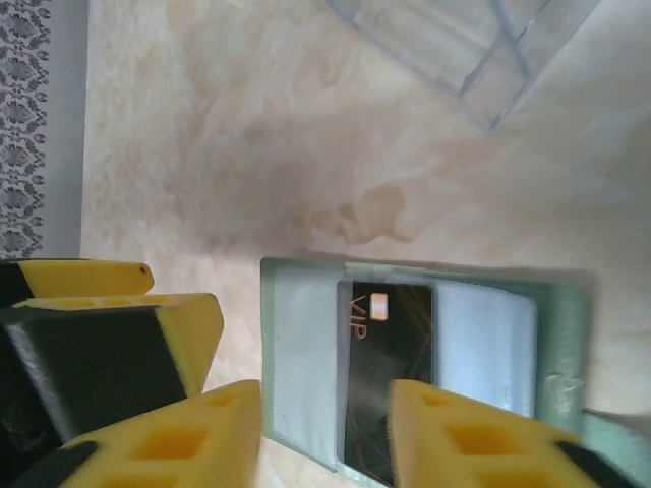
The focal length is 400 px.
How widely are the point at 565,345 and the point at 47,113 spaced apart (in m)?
0.692

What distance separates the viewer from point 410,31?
17.4cm

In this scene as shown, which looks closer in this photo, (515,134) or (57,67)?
(515,134)

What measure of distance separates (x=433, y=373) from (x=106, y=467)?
0.426 ft

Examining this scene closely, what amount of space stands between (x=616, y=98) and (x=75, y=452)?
0.530ft

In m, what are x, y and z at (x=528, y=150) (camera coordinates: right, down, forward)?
(0.071, -0.034, 0.139)

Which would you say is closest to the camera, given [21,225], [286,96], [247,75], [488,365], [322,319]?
[488,365]

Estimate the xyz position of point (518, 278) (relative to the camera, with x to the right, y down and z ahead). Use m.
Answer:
(0.068, 0.011, 0.141)

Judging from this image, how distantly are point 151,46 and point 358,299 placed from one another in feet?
1.147

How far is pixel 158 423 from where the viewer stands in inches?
2.80

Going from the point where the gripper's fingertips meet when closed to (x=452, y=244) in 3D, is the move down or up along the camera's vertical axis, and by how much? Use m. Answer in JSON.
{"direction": "up", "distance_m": 0.037}

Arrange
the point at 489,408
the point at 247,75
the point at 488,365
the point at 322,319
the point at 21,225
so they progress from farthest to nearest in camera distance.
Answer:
the point at 21,225 > the point at 247,75 > the point at 322,319 > the point at 488,365 > the point at 489,408

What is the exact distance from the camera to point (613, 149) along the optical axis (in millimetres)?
121

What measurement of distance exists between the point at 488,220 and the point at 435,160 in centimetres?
3.4

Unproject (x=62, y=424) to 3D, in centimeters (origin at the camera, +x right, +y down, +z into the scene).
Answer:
(-7.1, 4.7, 10.6)

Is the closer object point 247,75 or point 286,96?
point 286,96

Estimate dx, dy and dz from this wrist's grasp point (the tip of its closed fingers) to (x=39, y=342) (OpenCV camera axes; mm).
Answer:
(-74, -11, 8)

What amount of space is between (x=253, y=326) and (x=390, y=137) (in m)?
0.145

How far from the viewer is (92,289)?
216mm

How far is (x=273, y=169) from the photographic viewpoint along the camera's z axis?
0.797 feet

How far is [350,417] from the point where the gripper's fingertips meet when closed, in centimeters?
11.1

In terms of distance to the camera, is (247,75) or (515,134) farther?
(247,75)

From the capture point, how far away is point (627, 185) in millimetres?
119

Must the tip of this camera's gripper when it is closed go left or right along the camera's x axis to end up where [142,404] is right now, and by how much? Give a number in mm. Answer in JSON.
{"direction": "left", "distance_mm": 56}

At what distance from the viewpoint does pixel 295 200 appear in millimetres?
228

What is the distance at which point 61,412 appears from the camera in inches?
4.14

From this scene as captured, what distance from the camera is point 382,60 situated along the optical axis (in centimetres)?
18.5
